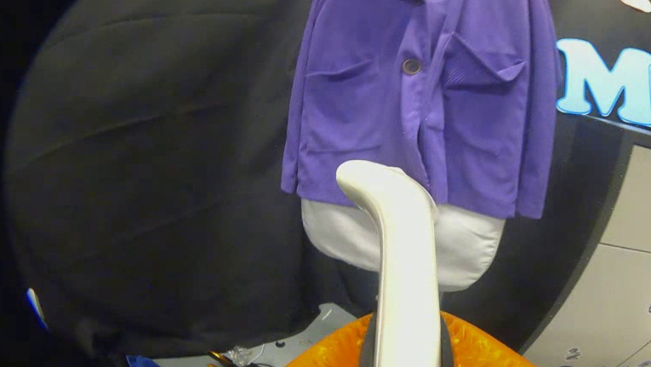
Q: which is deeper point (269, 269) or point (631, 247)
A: point (269, 269)
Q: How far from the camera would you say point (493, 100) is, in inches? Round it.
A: 10
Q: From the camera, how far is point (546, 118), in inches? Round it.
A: 10
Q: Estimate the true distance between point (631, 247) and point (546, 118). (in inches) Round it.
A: 9
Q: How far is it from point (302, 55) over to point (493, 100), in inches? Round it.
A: 12
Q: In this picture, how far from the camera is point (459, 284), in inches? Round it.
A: 14
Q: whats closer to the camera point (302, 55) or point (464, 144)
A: point (464, 144)
